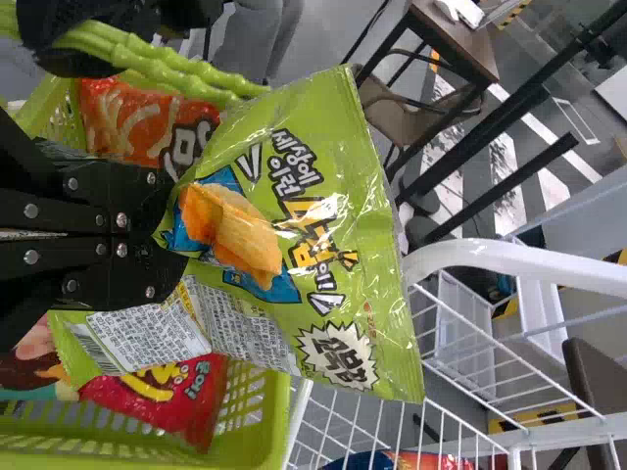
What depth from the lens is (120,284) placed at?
0.143 meters

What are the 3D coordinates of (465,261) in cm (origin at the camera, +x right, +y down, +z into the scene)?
(9.8, 1.9, 25.4)

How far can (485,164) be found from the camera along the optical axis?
323.5 cm

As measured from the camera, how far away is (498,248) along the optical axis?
252 mm

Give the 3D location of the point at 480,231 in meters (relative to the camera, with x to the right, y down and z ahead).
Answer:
(1.101, -0.008, 2.607)

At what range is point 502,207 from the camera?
299.0 centimetres

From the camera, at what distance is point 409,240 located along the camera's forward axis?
208.7 cm

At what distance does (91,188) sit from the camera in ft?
0.411

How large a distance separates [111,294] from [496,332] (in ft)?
6.993

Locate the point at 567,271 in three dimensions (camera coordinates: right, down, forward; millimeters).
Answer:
(157, 25, 241)

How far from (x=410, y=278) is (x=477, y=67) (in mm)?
1081

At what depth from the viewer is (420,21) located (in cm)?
107.5

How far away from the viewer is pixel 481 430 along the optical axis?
1683 mm

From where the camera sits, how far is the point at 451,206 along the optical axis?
2.542 metres
